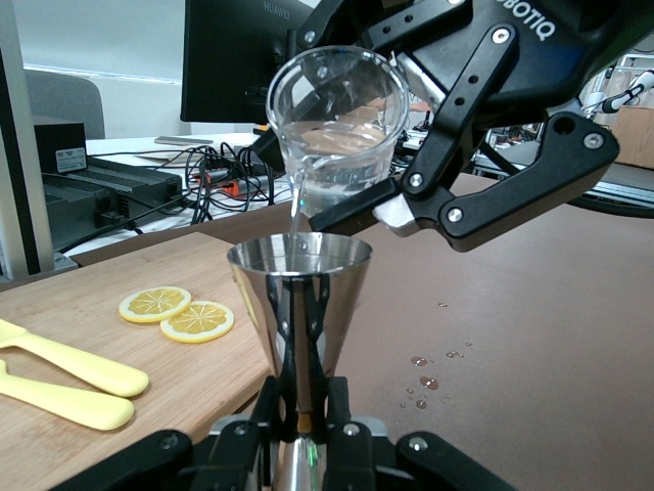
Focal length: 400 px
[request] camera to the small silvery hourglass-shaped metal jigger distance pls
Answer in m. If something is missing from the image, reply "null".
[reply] 0.111 meters
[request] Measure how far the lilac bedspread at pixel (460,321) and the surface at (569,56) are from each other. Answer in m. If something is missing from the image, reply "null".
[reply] null
